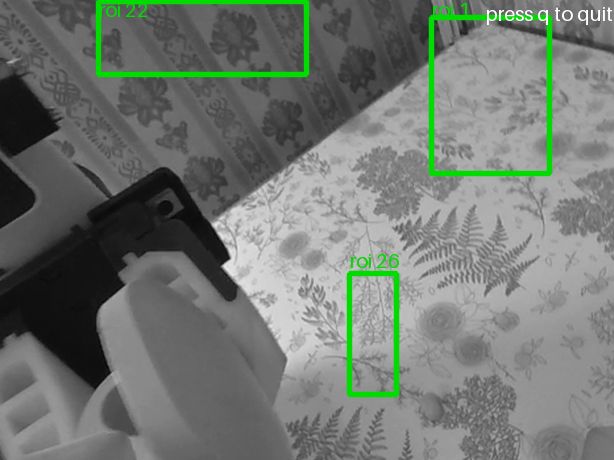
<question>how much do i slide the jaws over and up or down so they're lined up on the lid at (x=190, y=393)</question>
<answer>It needs 1.2 inches to the left and 0.4 inches up.</answer>
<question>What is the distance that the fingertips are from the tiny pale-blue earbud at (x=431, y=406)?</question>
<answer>I estimate 12.6 inches.</answer>
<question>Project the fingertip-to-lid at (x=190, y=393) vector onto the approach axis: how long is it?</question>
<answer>About 0.2 inches along the axis.</answer>
